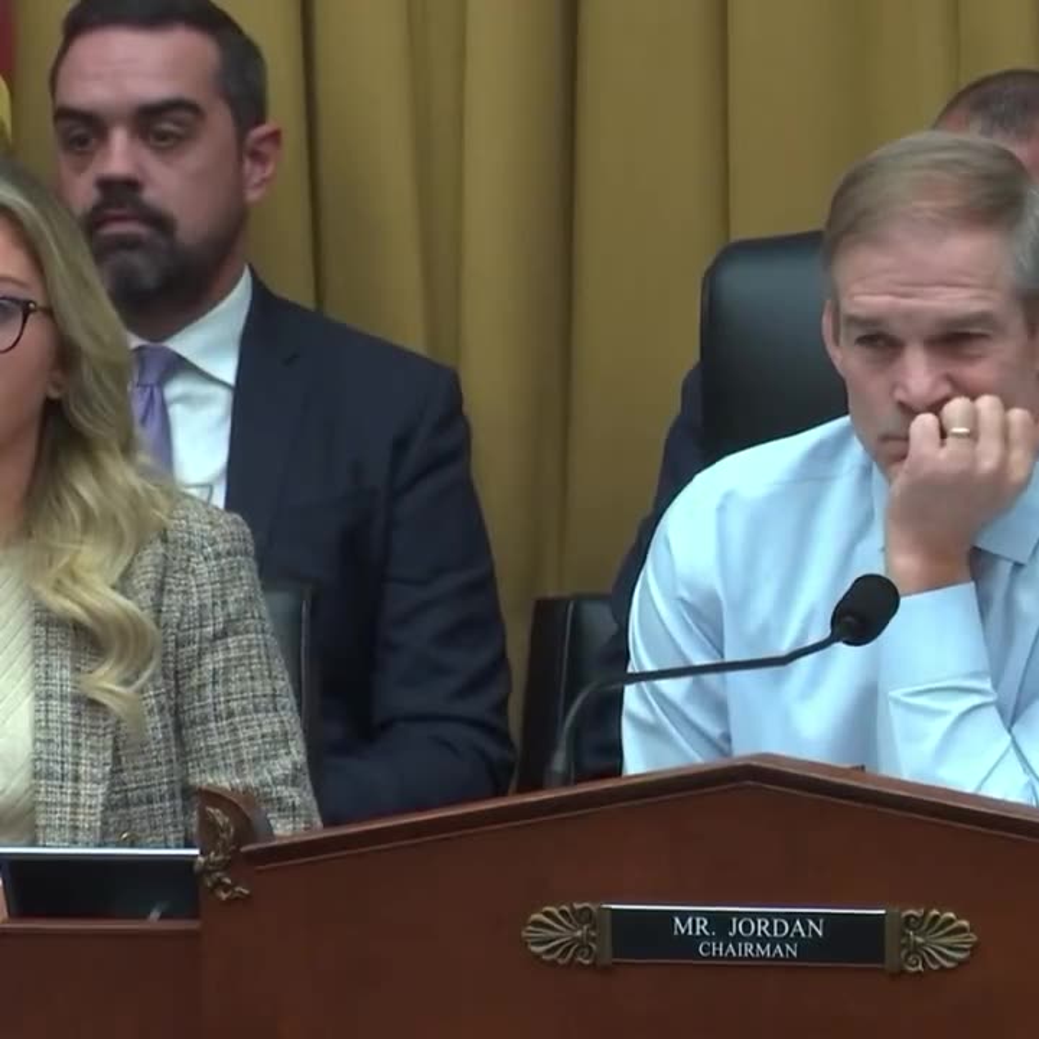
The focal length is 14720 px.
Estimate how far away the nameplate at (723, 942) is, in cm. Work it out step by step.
Edge pixels: (523, 933), (977, 942)
Actual size across the view ≈ 30.8 cm
Size in pixels = √((977 − 523)² + (942 − 933)²) = 454 px
Depth = focal length × actual size / size in pixels = 14720 × 30.8 / 454 = 998.6 cm
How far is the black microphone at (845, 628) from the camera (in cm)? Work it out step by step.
Edge pixels: (551, 756), (899, 592)
Actual size across the view ≈ 27.0 cm
Size in pixels = √((899 − 551)² + (756 − 592)²) = 385 px
Depth = focal length × actual size / size in pixels = 14720 × 27.0 / 385 = 1032.3 cm
